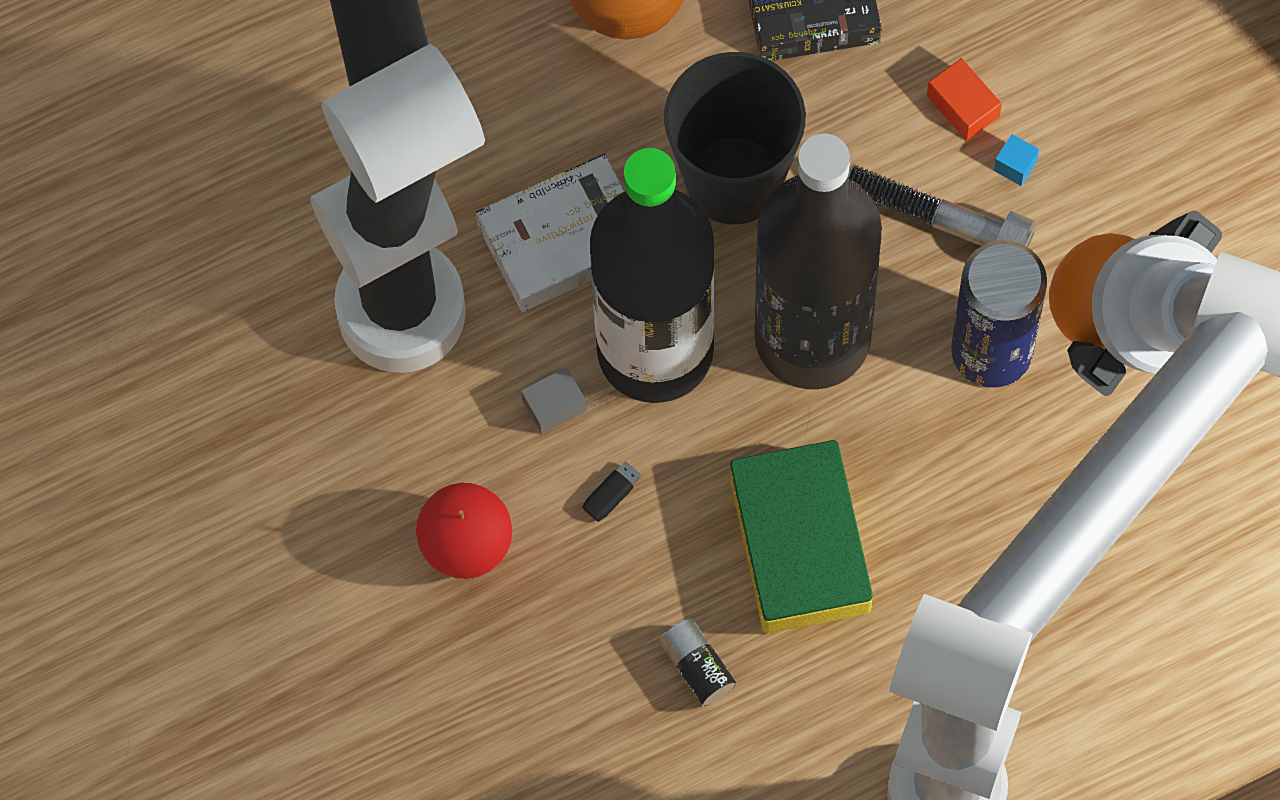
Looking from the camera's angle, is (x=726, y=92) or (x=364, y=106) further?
(x=726, y=92)

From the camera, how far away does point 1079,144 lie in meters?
2.972

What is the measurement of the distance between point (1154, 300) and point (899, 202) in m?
0.338

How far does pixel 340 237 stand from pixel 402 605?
0.878 feet

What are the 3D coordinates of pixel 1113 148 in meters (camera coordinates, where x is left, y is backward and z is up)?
(-0.311, -2.971, 0.165)

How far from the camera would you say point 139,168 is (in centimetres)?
297.6

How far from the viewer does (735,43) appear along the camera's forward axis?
9.841 ft

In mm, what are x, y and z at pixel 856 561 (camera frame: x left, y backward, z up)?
(-136, -2843, -102)

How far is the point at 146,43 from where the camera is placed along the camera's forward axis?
9.861 ft

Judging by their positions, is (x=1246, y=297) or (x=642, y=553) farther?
(x=642, y=553)

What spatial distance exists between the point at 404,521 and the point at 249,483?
0.103 m

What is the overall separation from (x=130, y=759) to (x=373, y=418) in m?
0.271

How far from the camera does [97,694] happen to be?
9.374 feet

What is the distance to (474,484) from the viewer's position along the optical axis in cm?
285.7

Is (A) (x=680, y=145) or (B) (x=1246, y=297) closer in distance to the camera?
(B) (x=1246, y=297)

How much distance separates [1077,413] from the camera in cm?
291.0

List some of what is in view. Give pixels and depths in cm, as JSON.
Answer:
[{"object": "battery", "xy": [697, 662], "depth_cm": 283.2}, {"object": "block", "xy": [554, 400], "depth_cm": 289.7}]

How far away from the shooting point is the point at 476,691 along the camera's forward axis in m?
2.854
